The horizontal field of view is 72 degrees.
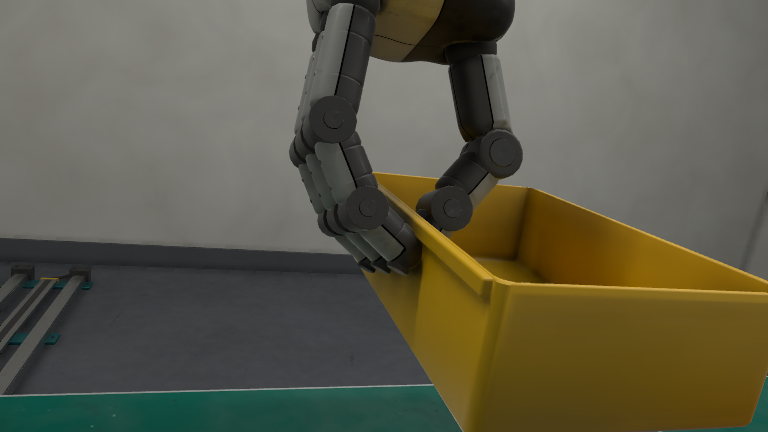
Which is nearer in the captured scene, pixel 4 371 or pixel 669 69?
pixel 4 371

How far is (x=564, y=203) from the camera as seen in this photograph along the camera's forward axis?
0.30 metres

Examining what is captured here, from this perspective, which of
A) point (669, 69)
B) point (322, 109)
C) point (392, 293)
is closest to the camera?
point (322, 109)

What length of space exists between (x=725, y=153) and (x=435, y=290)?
3532 millimetres

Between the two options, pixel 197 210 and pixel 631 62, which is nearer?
pixel 197 210

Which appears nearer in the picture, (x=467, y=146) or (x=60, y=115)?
(x=467, y=146)

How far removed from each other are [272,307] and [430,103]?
1.20m

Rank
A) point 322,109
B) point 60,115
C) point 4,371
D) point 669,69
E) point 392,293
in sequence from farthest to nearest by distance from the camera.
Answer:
point 669,69 > point 60,115 > point 4,371 > point 392,293 > point 322,109

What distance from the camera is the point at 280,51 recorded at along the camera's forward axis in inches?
90.97

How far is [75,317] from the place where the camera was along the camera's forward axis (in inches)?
73.77

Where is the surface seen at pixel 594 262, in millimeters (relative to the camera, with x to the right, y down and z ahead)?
(106, 23, 268)

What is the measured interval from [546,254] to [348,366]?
5.240 ft

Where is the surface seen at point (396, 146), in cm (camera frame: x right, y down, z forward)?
(6.0, -33.4, 256.3)

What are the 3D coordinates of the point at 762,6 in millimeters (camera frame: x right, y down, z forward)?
(2051, -1135, 2888)

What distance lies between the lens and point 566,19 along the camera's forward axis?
261.4 cm

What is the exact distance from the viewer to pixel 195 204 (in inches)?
94.17

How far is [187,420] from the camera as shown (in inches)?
11.63

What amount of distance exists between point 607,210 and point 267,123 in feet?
6.27

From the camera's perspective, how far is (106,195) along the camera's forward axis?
2285 mm

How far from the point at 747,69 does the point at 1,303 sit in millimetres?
3707

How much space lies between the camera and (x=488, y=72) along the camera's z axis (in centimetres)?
23.2

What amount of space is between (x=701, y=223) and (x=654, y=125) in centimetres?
73.8

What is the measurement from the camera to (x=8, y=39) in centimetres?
204.4
